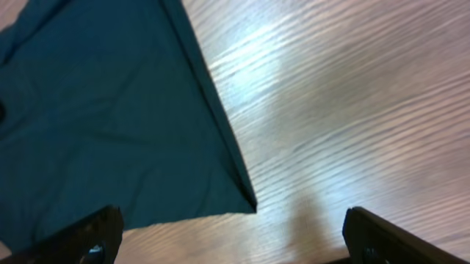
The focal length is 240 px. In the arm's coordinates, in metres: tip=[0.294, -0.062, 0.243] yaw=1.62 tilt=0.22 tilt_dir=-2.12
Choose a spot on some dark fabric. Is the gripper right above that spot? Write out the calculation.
Dark fabric: at (118, 139)
Going straight down, the gripper lands at: (267, 102)
Offset right in the image ~ -0.248 m
Offset up in the image ~ -0.074 m
Image right, in the arm's axes = (cos(yaw), sin(yaw)) = (cos(1.62), sin(1.62)) = (-0.049, 0.999)
Image up, in the arm's axes = (-sin(yaw), cos(yaw)) = (-0.999, -0.049)
Move = offset right * image right + offset up * image up = -0.248 * (-0.049, 0.999) + (-0.074) * (-0.999, -0.049) = (0.086, -0.244) m
New position = tip + move = (0.294, -0.062) + (0.086, -0.244) = (0.380, -0.306) m
Length of the move = sqrt(0.086**2 + (-0.244)**2) = 0.259 m
Lined up (within 0.02 m)? 0.259 >= 0.02, so no
